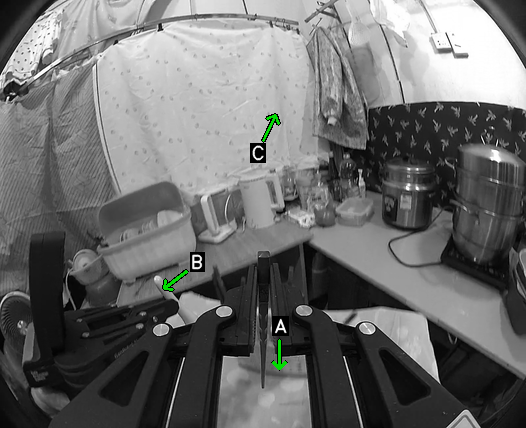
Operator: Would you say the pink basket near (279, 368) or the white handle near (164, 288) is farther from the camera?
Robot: The pink basket.
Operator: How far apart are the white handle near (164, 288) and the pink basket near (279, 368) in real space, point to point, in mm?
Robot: 289 millimetres.
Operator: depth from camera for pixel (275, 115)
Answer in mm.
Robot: 995 millimetres.
